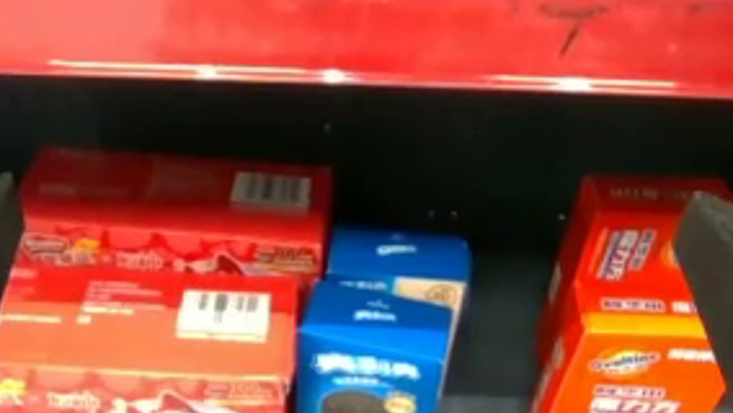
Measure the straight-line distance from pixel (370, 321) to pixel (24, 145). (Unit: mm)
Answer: 376 mm
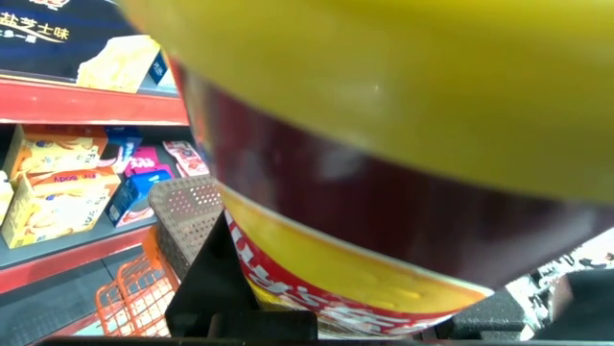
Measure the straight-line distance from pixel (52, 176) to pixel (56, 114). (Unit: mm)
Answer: 280 mm
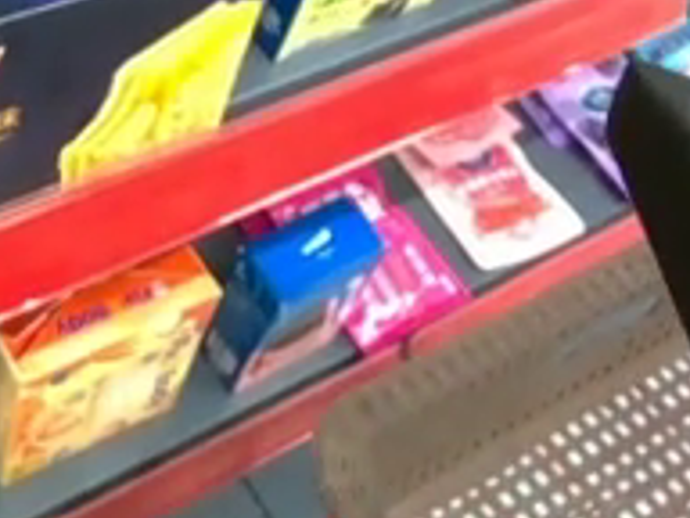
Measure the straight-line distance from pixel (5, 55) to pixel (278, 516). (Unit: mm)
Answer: 1176 mm
